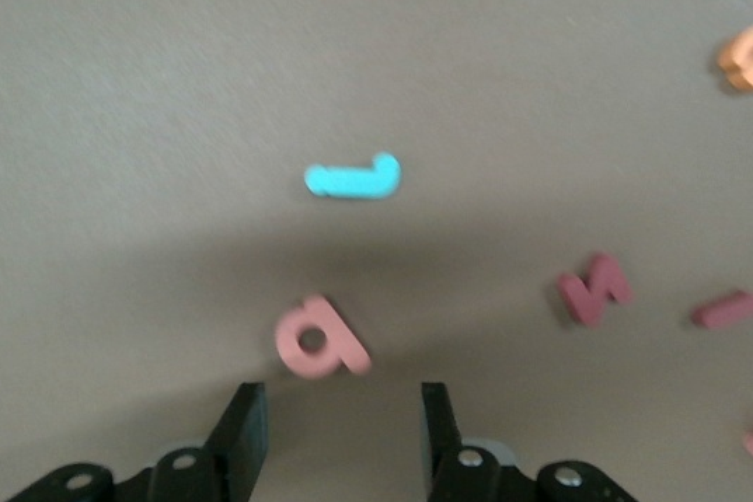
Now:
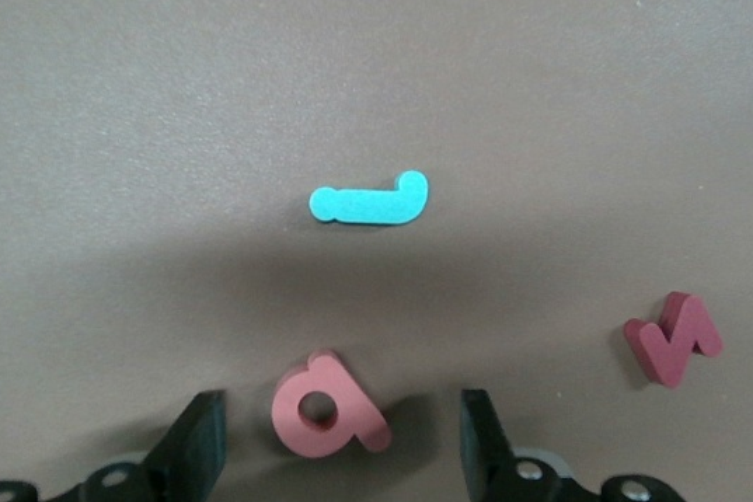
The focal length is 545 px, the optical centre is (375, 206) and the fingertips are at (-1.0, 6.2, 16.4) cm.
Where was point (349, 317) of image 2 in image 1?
[337, 270]
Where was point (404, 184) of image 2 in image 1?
[381, 166]
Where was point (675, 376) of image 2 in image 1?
[594, 319]
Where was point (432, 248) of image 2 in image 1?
[403, 223]
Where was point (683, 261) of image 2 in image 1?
[602, 228]
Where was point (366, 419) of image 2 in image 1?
[351, 350]
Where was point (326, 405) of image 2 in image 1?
[319, 338]
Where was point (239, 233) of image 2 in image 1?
[251, 205]
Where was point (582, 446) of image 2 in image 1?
[523, 376]
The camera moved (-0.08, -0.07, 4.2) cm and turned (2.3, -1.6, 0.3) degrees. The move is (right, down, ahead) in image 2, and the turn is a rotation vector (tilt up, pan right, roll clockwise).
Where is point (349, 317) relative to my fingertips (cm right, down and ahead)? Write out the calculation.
In image 1: (337, 270)
Lens distortion: small
Corrected for the turn = (337, 270) rotated by (-2.3, 1.6, -0.3) degrees = (352, 292)
Disparity in y = 292 − 317 = -25 px
Pixels from centre = 292 − 206 = 86 px
Depth = (focal length × move down − pixels from centre × move ahead) ÷ disparity = (545 × (-0.07) − 86 × 4.2) ÷ (-25) = (-38.15 − 361.2) ÷ (-25) = -399.35 ÷ (-25) = 16.0 cm
Right of the camera = (x − centre x) × depth ÷ focal length = (349 − 375) × 16.0 ÷ 545 = -0.8 cm
Down from the camera = (y − centre y) × depth ÷ focal length = (317 − 206) × 16.0 ÷ 545 = 3.3 cm
From the fingertips = (right, down, depth) − fingertips = (-0.8, 3.3, 16.0) − (-1.0, 6.2, 16.4) = (0.2, -2.9, -0.4) cm
Between the fingers? no
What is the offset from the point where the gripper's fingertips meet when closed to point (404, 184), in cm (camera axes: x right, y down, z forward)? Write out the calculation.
In image 1: (381, 166)
Lens distortion: small
Corrected for the turn = (381, 166) rotated by (-2.3, 1.6, -0.3) degrees = (396, 188)
Disparity in x = 396 − 404 = -8 px, too small to triangulate
Depth by eye ≈ 15.3 cm
Right of the camera = (x − centre x) × depth ÷ focal length = (404 − 375) × 15.3 ÷ 545 = 0.8 cm
Down from the camera = (y − centre y) × depth ÷ focal length = (184 − 206) × 15.3 ÷ 545 = -0.6 cm
From the fingertips = (right, down, depth) − fingertips = (0.8, -0.6, 15.3) − (-1.0, 6.2, 16.4) = (1.8, -6.8, -1.1) cm
Between the fingers? no
